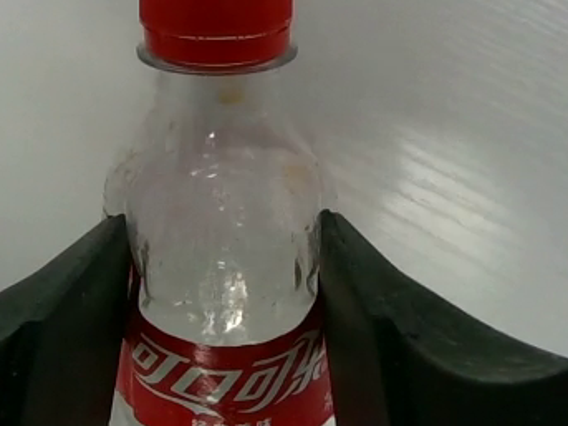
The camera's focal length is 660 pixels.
Quick one: depth of the spot at x=96, y=295? (in inches) 4.4 inches
Estimate depth: the spot at x=43, y=282. (in inches) 4.0 inches
Which is the far one, the spot at x=386, y=352 or the spot at x=423, y=20? the spot at x=423, y=20
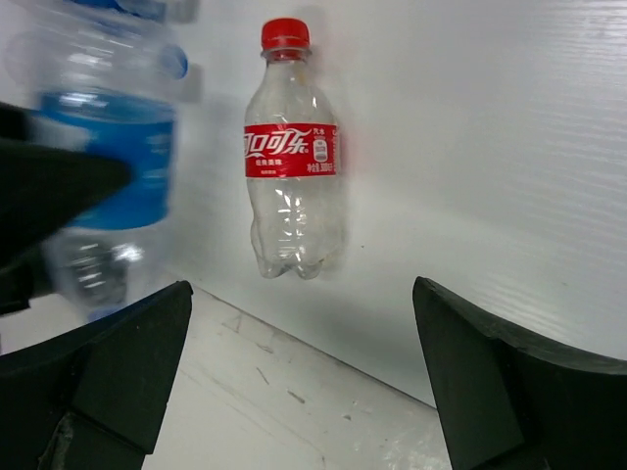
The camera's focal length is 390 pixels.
Quick one: depth of the spot at x=290, y=70? (in inches) 9.5 inches
Estimate depth: the spot at x=113, y=443. (in inches) 3.6 inches
Which is the far one, the spot at x=129, y=364 or the spot at x=110, y=104? the spot at x=110, y=104
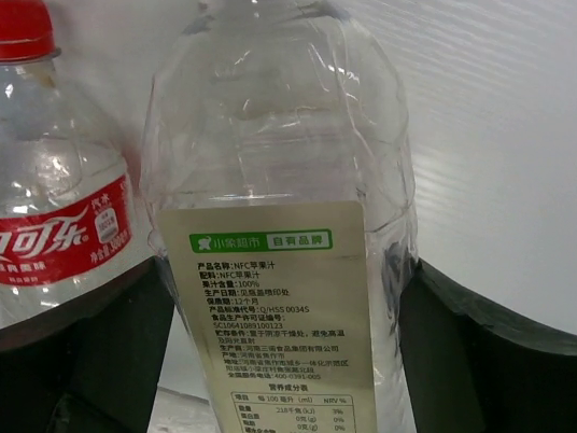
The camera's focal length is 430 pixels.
Quick one: depth of the spot at x=373, y=18? (in inches) 6.1 inches
Estimate depth: the spot at x=319, y=79. (in inches) 6.2 inches
Which is the far one, the spot at x=567, y=3 or the spot at x=129, y=430? the spot at x=567, y=3
